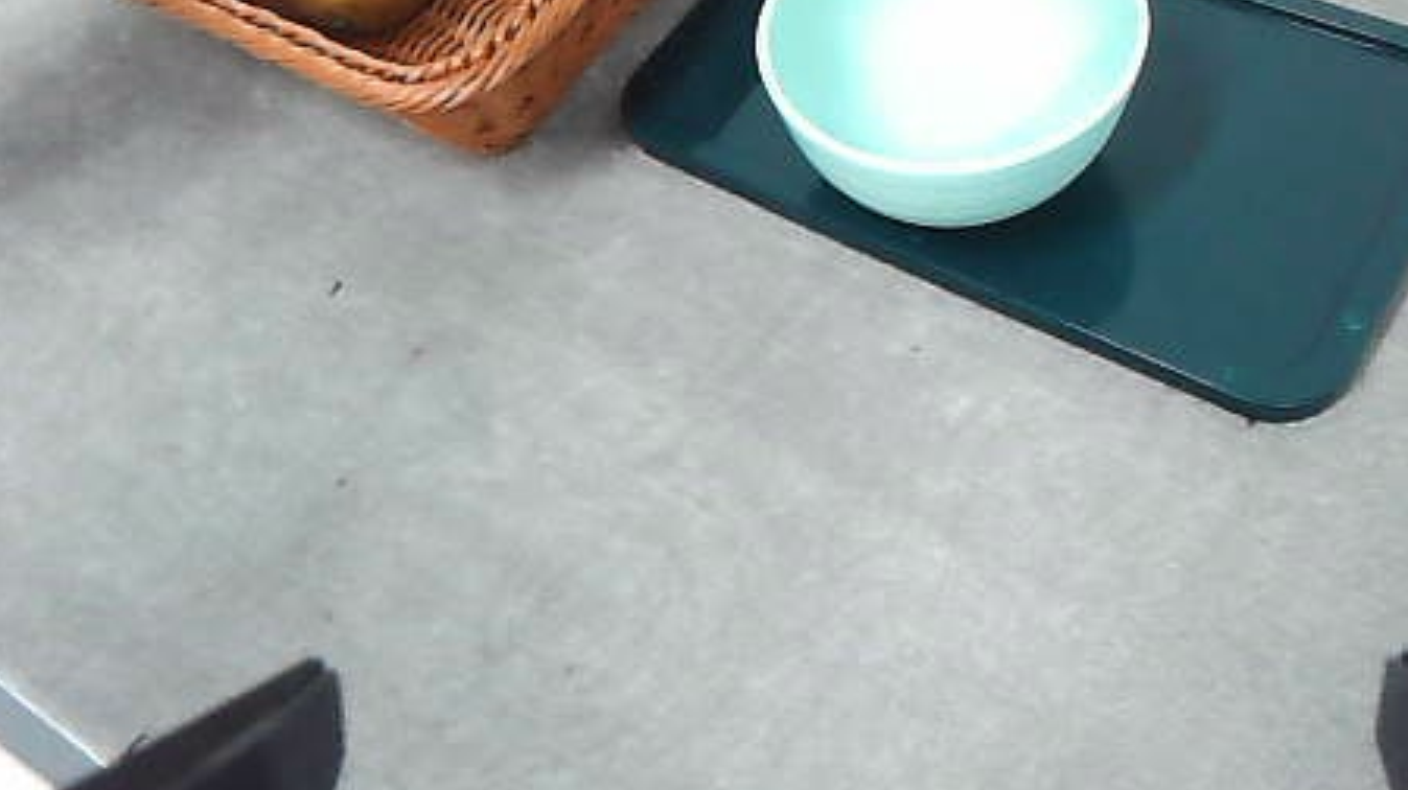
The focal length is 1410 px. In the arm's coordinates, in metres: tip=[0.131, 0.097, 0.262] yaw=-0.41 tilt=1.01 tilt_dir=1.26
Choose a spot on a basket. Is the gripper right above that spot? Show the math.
Basket: at (506, 57)
Where the gripper would land: below the image
Gap right in the image ≈ -0.138 m
Gap up in the image ≈ 0.289 m
Image right, in the arm's axes = (cos(yaw), sin(yaw)) = (cos(-0.41), sin(-0.41)) = (0.917, -0.399)
Image up, in the arm's axes = (-sin(yaw), cos(yaw)) = (0.399, 0.917)
Move = gap right × image right + gap up × image up = -0.138 × (0.917, -0.399) + 0.289 × (0.399, 0.917) = (-0.011, 0.320) m
Target = tip + move = (0.131, 0.097) + (-0.011, 0.320) = (0.120, 0.417) m
Length of the move = √((-0.011)² + 0.320²) = 0.320 m
Lined up (within 0.02 m)? 0.320 ≥ 0.02, so no
